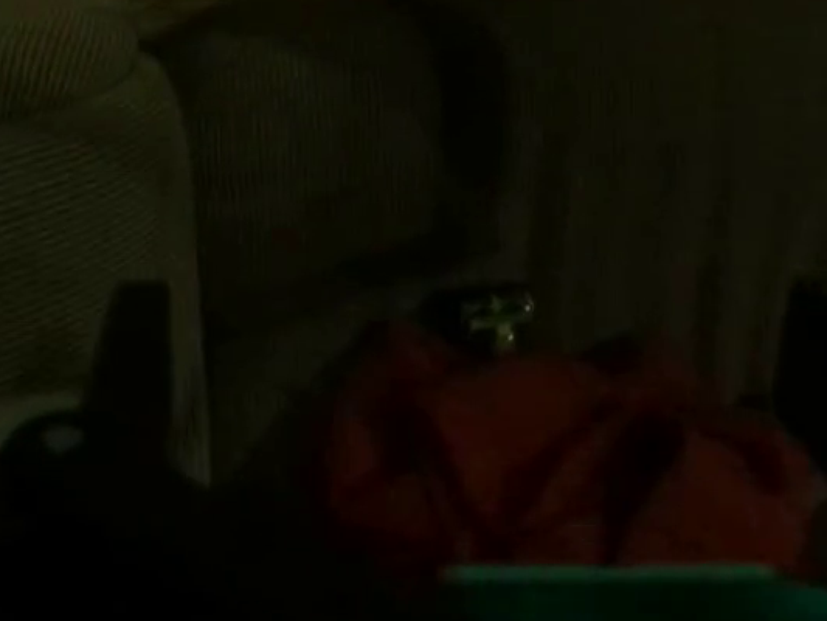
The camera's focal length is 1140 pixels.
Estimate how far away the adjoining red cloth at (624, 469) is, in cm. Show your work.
Physical span: about 33.4 cm
Edge pixels: (330, 441), (812, 488)
Span in the image = sqrt((812 - 330)^2 + (488 - 441)^2) = 484 px
Depth = focal length * physical span / span in the image = 1140 * 33.4 / 484 = 78.7 cm
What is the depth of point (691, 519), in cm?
72.1
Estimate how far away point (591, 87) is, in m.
0.81
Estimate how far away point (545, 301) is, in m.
0.85
